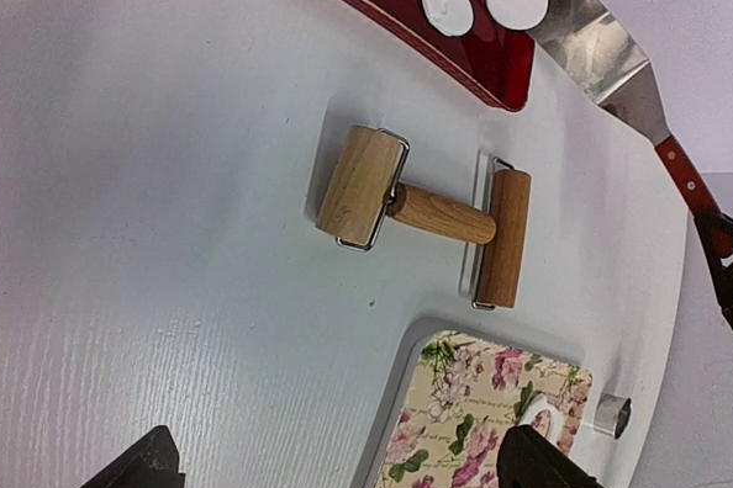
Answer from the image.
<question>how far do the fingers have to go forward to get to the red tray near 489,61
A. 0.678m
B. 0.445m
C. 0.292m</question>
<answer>C.</answer>
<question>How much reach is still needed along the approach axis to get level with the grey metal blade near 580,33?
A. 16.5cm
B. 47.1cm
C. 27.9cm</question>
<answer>C.</answer>
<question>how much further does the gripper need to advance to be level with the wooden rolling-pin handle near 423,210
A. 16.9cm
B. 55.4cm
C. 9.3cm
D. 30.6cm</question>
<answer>A.</answer>
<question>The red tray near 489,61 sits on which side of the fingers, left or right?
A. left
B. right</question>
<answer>B.</answer>
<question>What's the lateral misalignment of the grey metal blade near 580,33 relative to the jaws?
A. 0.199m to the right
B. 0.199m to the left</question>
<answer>A.</answer>
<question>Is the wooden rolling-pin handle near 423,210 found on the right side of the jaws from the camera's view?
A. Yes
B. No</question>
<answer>A.</answer>
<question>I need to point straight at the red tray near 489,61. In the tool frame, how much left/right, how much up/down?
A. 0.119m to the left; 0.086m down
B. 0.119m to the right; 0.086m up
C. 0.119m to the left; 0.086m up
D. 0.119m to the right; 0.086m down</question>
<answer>B.</answer>
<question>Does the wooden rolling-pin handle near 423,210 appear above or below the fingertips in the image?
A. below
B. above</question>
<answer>B.</answer>
